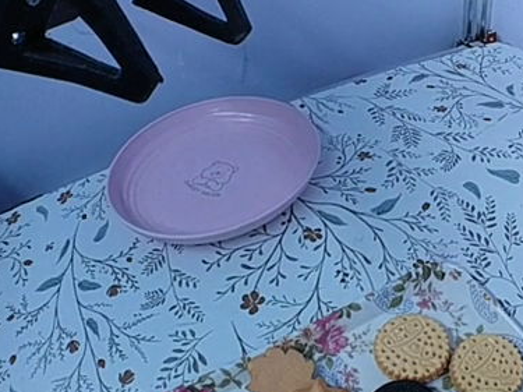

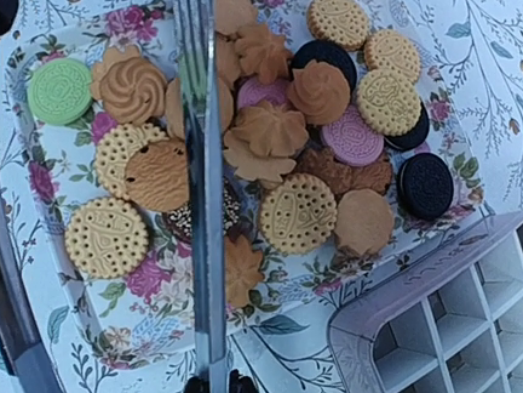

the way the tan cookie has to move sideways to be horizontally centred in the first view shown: left.
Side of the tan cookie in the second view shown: left.
